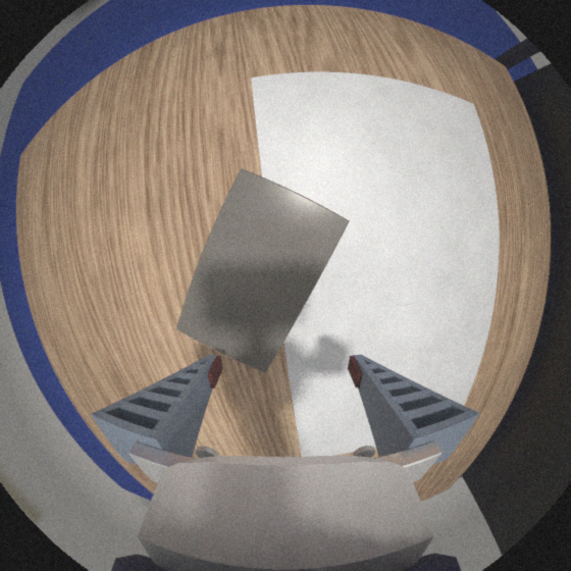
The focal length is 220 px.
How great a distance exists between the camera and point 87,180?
0.142 m

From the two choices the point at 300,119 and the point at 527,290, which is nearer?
the point at 300,119

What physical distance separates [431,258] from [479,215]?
8.1 centimetres

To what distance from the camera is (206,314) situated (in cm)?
11.5

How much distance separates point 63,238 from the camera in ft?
0.513

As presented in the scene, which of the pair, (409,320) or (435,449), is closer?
(435,449)

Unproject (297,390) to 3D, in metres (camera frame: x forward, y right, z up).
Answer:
(0.189, 0.011, -0.100)

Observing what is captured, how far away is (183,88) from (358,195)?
19.0cm

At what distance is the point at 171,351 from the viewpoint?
0.183m

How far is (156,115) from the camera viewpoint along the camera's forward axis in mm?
129

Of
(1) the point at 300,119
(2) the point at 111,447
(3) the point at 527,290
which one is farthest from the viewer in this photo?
(2) the point at 111,447

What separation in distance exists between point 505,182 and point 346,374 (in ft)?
0.935

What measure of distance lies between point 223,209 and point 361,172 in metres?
0.110

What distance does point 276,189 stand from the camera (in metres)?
0.099

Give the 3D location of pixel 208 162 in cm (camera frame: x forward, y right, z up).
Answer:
(14.3, -6.0, 9.7)

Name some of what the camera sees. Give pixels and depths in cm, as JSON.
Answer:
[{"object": "box", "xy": [258, 269], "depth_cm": 10.9}]

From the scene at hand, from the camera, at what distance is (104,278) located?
167 mm

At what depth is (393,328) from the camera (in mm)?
173
